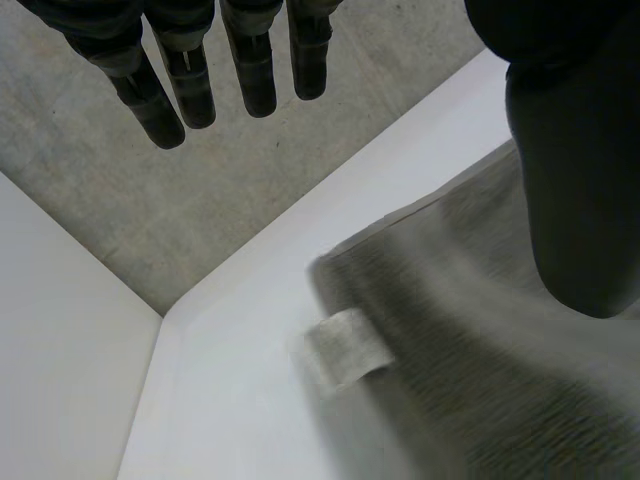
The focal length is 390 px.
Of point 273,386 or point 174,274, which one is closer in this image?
point 273,386

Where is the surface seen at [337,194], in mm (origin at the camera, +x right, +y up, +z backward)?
(25, 75, -602)

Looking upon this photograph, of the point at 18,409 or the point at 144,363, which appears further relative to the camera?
the point at 144,363

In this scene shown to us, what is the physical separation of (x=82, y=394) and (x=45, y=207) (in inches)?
13.81

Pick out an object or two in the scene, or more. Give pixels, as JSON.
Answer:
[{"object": "small pale label", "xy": [345, 348]}]

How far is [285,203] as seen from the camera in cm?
71.1

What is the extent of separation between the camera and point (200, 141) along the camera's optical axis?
64.9 centimetres

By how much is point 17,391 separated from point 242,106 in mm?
490

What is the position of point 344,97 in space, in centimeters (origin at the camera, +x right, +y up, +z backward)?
(4.1, 25.6, -68.7)

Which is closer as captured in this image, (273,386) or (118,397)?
(273,386)

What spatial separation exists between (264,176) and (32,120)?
14.04 inches

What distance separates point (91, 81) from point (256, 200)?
0.31 meters

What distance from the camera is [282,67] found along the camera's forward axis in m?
0.65

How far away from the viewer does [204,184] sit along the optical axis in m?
0.67

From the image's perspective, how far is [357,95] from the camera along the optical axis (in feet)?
2.27

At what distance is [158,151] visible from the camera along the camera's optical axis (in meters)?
0.64

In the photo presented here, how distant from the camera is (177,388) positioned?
43.1cm

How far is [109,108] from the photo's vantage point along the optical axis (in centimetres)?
60.4
